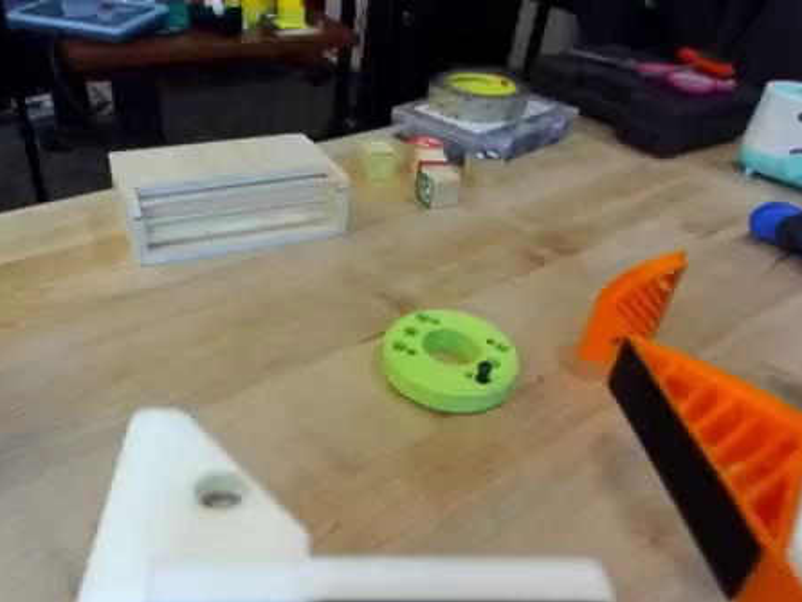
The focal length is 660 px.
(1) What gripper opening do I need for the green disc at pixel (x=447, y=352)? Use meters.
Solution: Close to 0.088 meters.
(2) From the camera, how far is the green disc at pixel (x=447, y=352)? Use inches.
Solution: Roughly 18.0 inches from the viewpoint.
